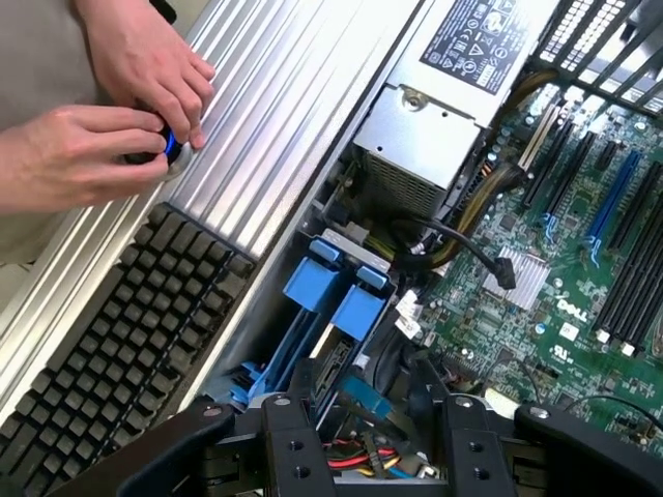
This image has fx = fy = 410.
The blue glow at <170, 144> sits 16.1 in from the camera.
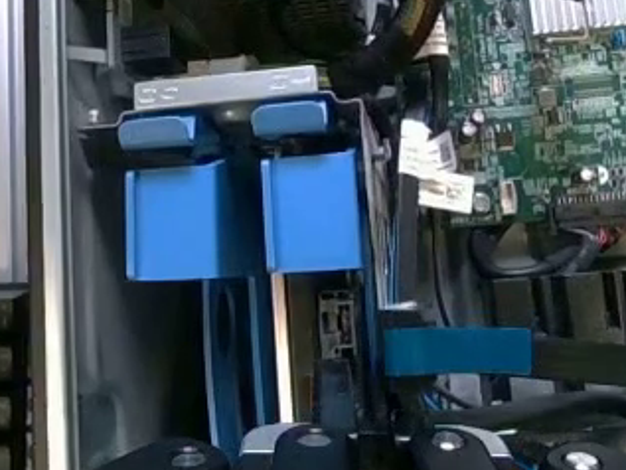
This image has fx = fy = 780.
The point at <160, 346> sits 8.7 in from the camera.
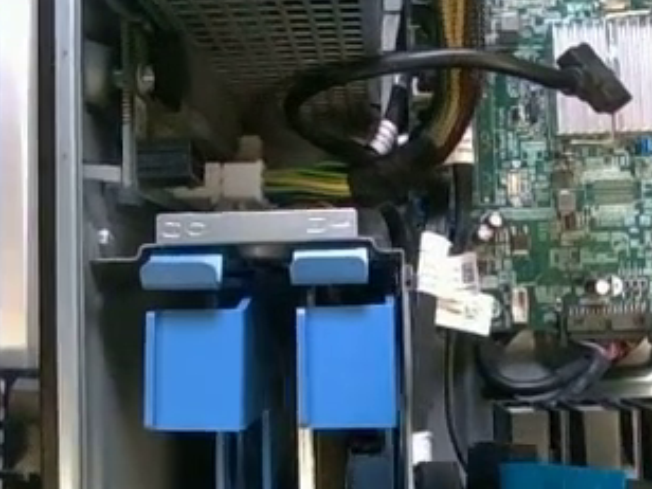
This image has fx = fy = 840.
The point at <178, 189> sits 8.5 in from the camera.
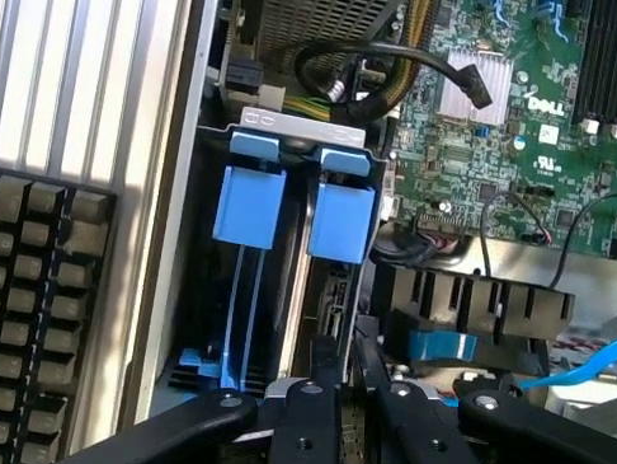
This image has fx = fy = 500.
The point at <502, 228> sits 12.9 in from the camera.
